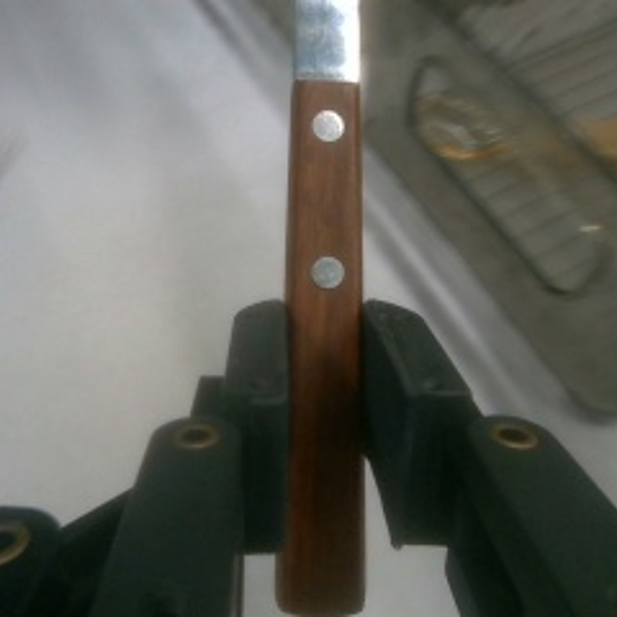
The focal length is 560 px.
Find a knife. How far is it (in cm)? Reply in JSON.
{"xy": [322, 320], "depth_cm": 8.9}
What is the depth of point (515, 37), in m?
0.243
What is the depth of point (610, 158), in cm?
22.0
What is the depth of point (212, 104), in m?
0.248
